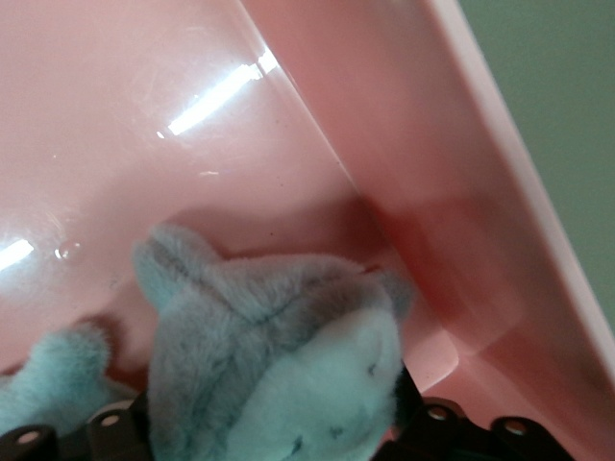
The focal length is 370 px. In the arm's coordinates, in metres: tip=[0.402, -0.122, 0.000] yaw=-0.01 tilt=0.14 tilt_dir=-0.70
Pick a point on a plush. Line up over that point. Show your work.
Plush: pixel (276, 365)
Going straight down, the gripper lands at: (284, 360)
Offset right in the picture ≈ -0.004 m
Offset up in the picture ≈ 0.027 m
Picture right, in the arm's axes = (cos(yaw), sin(yaw)) = (cos(-0.01), sin(-0.01)) = (1.000, -0.010)
Picture up, in the arm's axes = (-sin(yaw), cos(yaw)) = (0.010, 1.000)
Move = offset right × picture right + offset up × picture up = -0.004 × (1.000, -0.010) + 0.027 × (0.010, 1.000) = (-0.004, 0.027) m
Target = tip + move = (0.402, -0.122) + (-0.004, 0.027) = (0.398, -0.095) m
Length of the move = √((-0.004)² + 0.027²) = 0.027 m
Lined up before moving (within 0.02 m)? 0.027 ≥ 0.02, so no
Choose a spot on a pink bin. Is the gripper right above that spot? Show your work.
Pink bin: pixel (342, 127)
Going straight down, the gripper lands at: (284, 360)
Offset right in the picture ≈ 0.021 m
Offset up in the picture ≈ 0.101 m
Picture right, in the arm's axes = (cos(yaw), sin(yaw)) = (cos(-0.01), sin(-0.01)) = (1.000, -0.010)
Picture up, in the arm's axes = (-sin(yaw), cos(yaw)) = (0.010, 1.000)
Move = offset right × picture right + offset up × picture up = 0.021 × (1.000, -0.010) + 0.101 × (0.010, 1.000) = (0.022, 0.101) m
Target = tip + move = (0.402, -0.122) + (0.022, 0.101) = (0.424, -0.021) m
Length of the move = √(0.022² + 0.101²) = 0.103 m
Lined up (within 0.02 m)? 0.103 ≥ 0.02, so no
